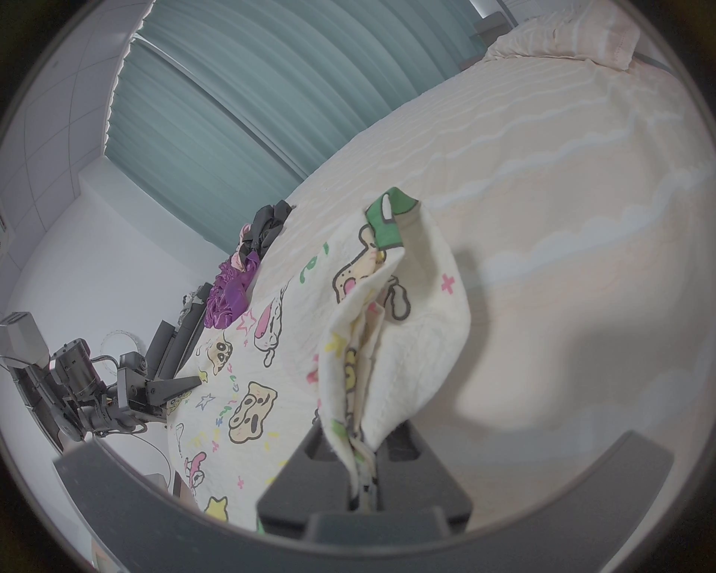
Q: I want the one farther from the camera, the surface at x=528, y=337 or the surface at x=257, y=257.
A: the surface at x=257, y=257
Q: Which one is less deep in the scene, the surface at x=441, y=177 or the surface at x=182, y=286?
A: the surface at x=441, y=177
Q: Does the gap between the lens and the surface at x=348, y=205 exceed 10 centimeters? Write 1 for yes and 0 for no.
A: 1
Q: How far into the scene is the surface at x=288, y=162, counting from the camera? In cm, please.
A: 130.3 centimeters
